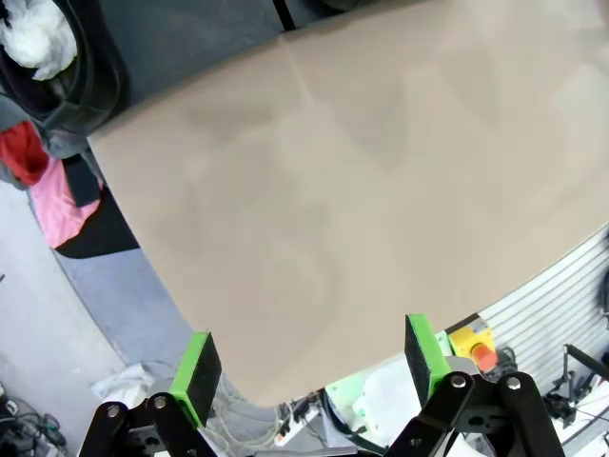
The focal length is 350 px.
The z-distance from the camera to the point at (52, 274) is 1.300 meters.
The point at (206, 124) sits 0.323 meters from the camera.
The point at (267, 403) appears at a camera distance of 0.428 meters.
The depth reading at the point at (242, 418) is 1.555 meters.
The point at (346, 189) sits 0.357 meters from the camera.
